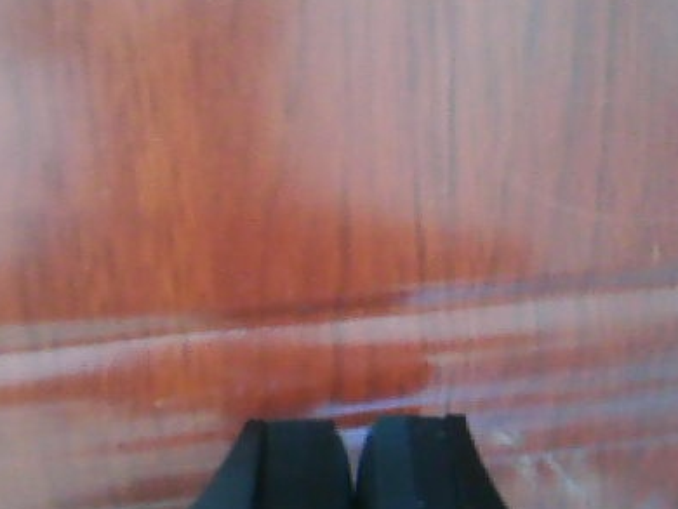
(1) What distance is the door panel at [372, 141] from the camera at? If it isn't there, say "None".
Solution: Approximately 4.7 inches
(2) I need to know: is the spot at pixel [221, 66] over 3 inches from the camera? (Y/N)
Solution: Y
